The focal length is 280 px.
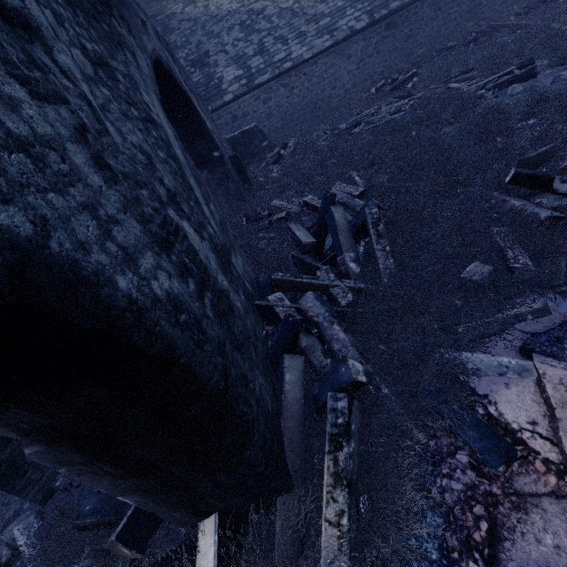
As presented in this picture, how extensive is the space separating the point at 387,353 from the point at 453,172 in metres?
3.49

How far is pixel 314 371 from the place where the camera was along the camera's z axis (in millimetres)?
2789

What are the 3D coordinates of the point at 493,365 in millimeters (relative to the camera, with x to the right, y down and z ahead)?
(1655, 645, 2230)

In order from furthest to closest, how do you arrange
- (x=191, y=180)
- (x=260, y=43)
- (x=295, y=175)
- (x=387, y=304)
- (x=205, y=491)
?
(x=260, y=43) → (x=295, y=175) → (x=191, y=180) → (x=387, y=304) → (x=205, y=491)

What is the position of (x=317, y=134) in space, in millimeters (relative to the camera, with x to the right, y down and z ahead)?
(1360, -5953, 11305)

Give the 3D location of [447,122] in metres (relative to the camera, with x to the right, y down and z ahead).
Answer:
(3.91, -3.82, 6.74)

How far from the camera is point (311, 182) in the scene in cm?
730

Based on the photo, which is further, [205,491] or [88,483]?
[205,491]

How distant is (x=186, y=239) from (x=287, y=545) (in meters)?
2.08

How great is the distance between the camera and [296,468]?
2.05 meters

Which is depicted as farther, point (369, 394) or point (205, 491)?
point (369, 394)

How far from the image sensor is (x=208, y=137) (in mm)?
7449

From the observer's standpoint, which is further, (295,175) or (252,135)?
(252,135)

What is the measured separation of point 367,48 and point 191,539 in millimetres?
17734

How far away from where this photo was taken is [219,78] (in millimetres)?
13250

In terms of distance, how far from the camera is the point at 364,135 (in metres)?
8.66

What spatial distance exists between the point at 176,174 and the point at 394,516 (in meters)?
3.24

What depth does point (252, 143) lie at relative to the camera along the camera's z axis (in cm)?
1188

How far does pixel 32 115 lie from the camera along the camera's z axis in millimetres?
1115

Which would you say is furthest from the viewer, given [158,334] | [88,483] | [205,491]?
[205,491]

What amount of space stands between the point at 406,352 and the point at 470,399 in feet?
1.80

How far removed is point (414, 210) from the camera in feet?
13.1

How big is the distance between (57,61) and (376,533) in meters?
3.42
